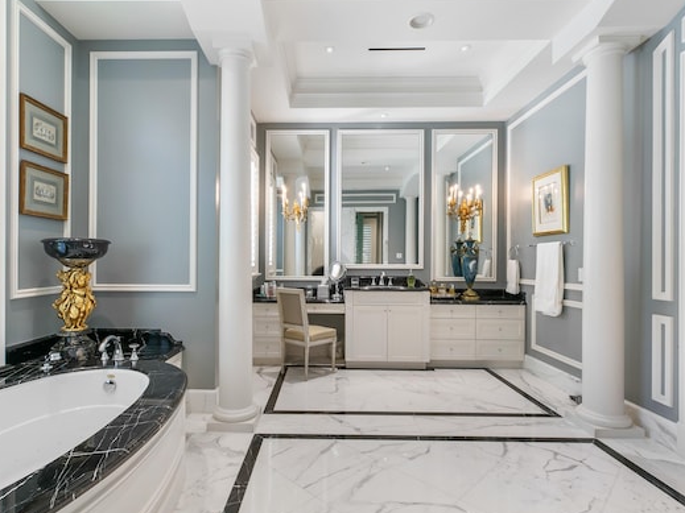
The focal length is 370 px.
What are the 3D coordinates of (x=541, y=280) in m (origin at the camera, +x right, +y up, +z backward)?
(1.92, -0.24, -3.70)

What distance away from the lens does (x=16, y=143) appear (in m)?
2.18

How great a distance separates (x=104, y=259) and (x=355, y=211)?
2.78 meters

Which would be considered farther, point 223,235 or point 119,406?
point 223,235

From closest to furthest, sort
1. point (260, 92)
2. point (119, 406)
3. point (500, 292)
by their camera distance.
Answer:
1. point (119, 406)
2. point (260, 92)
3. point (500, 292)

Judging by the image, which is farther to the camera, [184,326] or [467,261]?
[467,261]

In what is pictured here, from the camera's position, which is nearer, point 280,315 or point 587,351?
point 587,351

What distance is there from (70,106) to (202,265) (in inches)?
61.4

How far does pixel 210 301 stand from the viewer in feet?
9.20

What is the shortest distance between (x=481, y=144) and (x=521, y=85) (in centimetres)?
99

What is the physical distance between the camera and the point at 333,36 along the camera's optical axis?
2.74 m

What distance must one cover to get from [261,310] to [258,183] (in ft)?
5.08

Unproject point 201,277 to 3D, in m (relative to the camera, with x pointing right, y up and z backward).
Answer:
(-1.11, -0.17, -2.80)

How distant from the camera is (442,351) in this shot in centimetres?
407

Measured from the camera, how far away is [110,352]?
8.41ft

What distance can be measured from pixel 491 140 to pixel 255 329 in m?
3.57

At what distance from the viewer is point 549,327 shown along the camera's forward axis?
372 cm

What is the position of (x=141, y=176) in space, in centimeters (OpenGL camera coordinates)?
(-157, 63, -278)

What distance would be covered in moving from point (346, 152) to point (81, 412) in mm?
3709

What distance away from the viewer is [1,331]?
2.07 meters

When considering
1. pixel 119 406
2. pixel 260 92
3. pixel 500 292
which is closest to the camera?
pixel 119 406

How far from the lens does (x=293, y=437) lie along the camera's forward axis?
2386mm

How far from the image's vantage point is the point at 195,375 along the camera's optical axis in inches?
109
